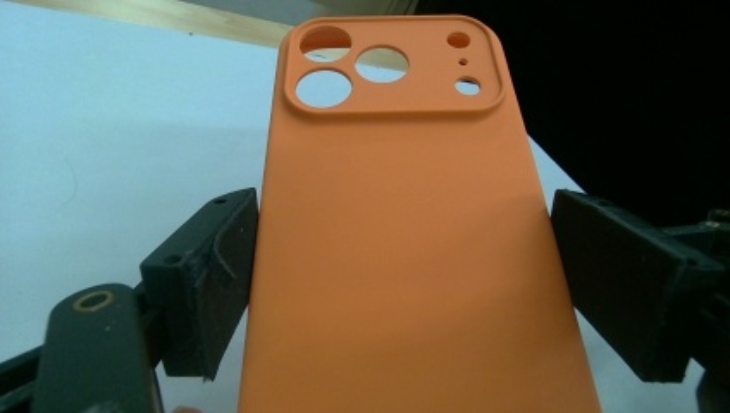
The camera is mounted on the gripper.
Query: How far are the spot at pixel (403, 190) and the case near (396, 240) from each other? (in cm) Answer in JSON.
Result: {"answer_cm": 1.3}
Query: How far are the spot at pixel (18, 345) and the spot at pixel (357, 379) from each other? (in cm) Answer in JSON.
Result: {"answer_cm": 13.0}
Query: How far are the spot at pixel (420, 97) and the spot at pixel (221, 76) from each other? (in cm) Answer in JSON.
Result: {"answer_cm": 22.9}
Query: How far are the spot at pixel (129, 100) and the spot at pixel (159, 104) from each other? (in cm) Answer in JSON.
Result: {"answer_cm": 1.6}
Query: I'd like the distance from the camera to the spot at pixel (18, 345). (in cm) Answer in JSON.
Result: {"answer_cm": 12.6}
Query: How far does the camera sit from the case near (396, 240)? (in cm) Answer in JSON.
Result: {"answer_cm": 8.3}
